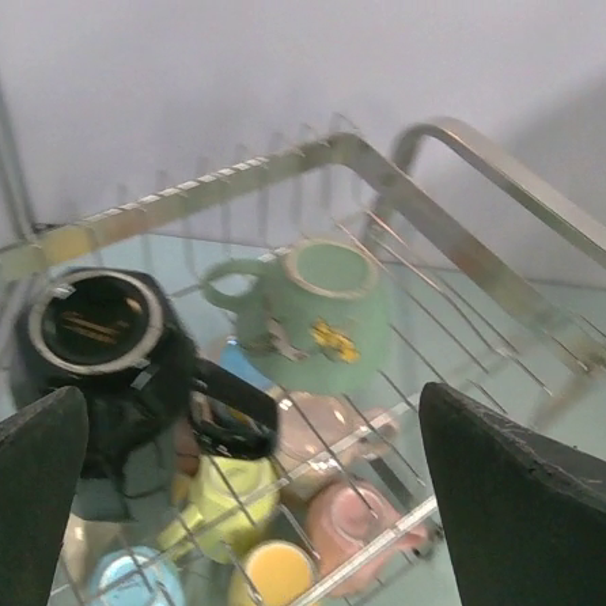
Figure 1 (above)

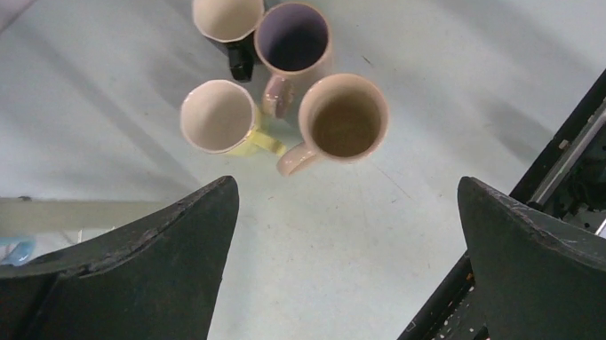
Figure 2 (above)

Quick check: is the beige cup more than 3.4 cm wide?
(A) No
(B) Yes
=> (B)
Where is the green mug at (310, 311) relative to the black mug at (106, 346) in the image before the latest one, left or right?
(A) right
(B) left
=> (A)
